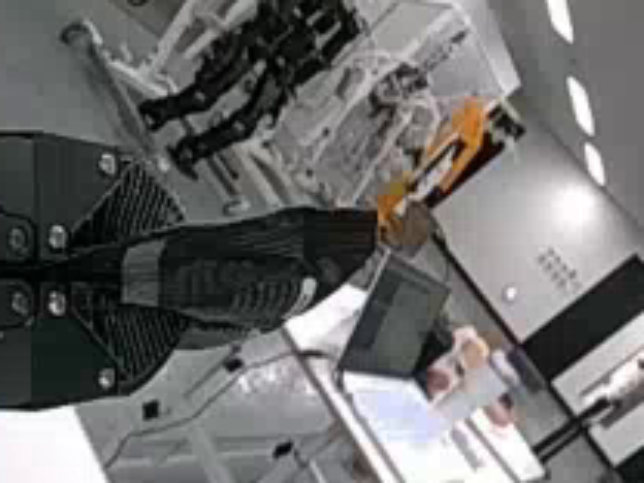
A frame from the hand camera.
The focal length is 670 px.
Comparing point x=116, y=88 with point x=611, y=205, the object at greater depth is point x=611, y=205.
The estimated depth of point x=122, y=35 from the camera is 4.51 meters.
The real-world distance between point x=611, y=205 and point x=549, y=326 is approximately 1.64 meters.
Subtracting the depth of point x=388, y=335 from that of point x=630, y=450 gives 6.58 meters.
In camera coordinates, point x=549, y=326 has a depth of 7.92 meters.
The distance between the lens and point x=116, y=57 is 3.78 meters.
The 3D distance between point x=388, y=335 and point x=116, y=57 comes to 3.02 meters.
